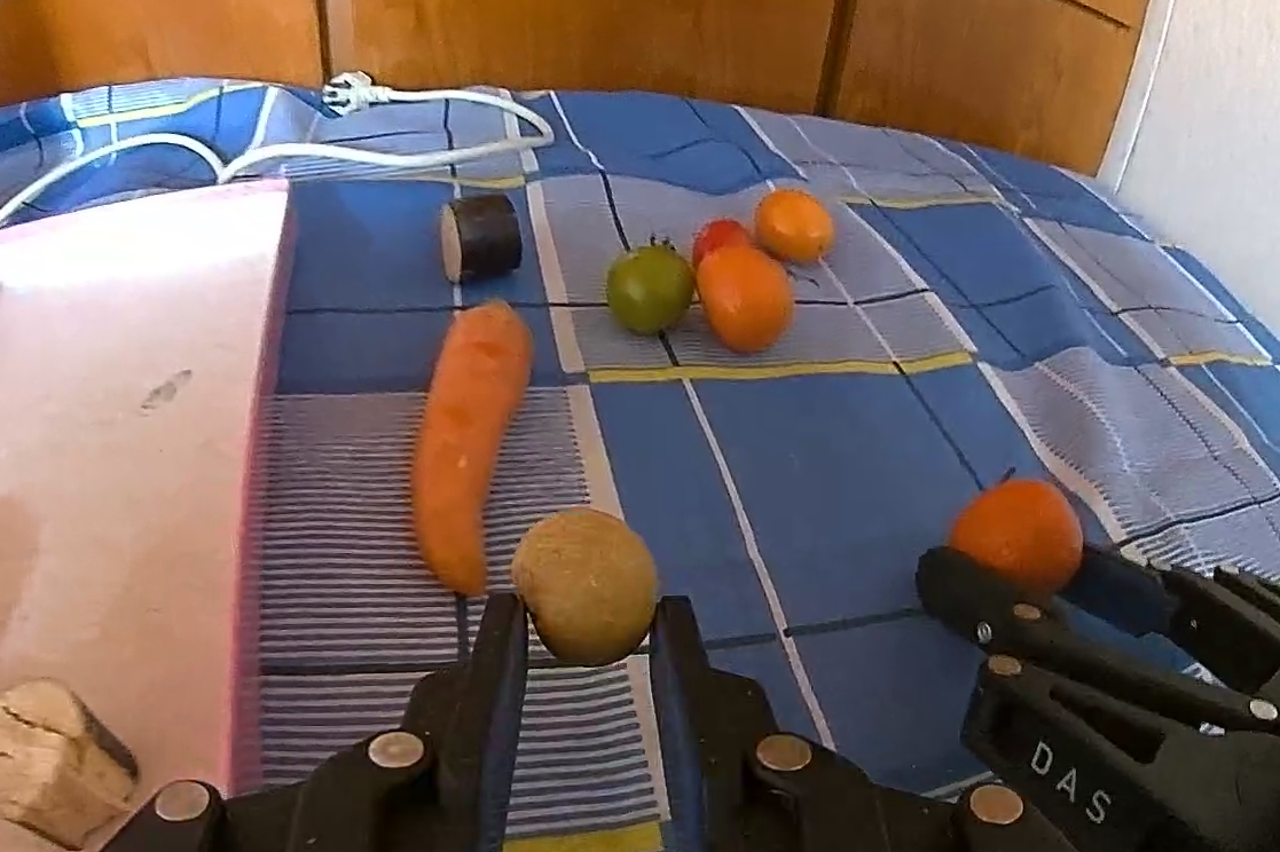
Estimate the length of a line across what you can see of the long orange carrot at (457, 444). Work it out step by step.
True size ≈ 2.3 cm
Edge pixels: (416, 436), (498, 452)
Apparent size = sqrt((498 - 416)^2 + (452 - 436)^2) = 84 px
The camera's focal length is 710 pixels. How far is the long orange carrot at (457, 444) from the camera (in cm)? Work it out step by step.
Distance from the camera = focal length * true size / apparent size = 710 * 2.3 / 84 = 19.4 cm
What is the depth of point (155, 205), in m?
0.272
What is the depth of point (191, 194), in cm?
27.4
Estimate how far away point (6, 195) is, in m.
0.344
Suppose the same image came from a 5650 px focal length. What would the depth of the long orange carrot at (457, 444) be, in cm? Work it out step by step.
Distance from the camera = focal length * true size / apparent size = 5650 * 2.3 / 84 = 154.7 cm
